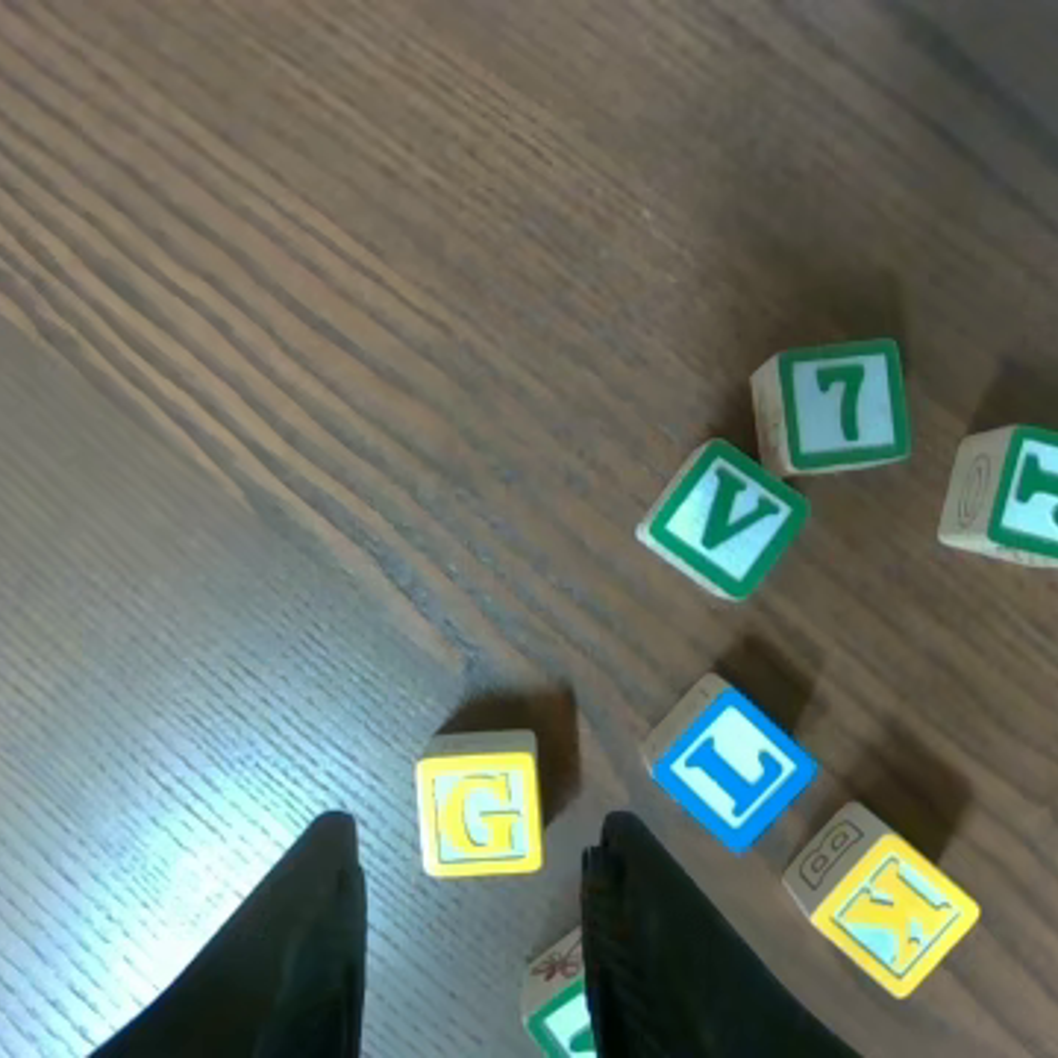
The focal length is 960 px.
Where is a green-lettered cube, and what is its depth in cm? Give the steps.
Pixel: (724, 524)
Edge pixels: (671, 482), (777, 560)
Apparent span = sqrt((777 - 671)^2 + (560 - 482)^2) = 132 px
Real span ≈ 3.2 cm
Depth = focal length * real span / apparent span = 960 * 3.2 / 132 = 23.3 cm
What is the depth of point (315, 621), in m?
0.275
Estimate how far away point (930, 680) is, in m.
0.261
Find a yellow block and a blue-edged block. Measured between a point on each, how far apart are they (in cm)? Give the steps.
Yellow block: pixel (900, 912), depth ≈ 23.1 cm
Blue-edged block: pixel (730, 765), depth ≈ 23.5 cm
Gap across the image ≈ 5.4 cm
Depth gap = 23.5 - 23.1 = 0.4 cm
Total distance = sqrt(gap across the image^2 + depth gap^2) = sqrt(5.4^2 + 0.4^2) = 5.4 cm
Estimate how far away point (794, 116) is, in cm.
26.7
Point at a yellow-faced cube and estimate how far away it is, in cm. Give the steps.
Pixel: (474, 774)
Edge pixels: (417, 808), (540, 801)
Apparent span = sqrt((540 - 417)^2 + (808 - 801)^2) = 123 px
Real span ≈ 3.1 cm
Depth = focal length * real span / apparent span = 960 * 3.1 / 123 = 24.2 cm
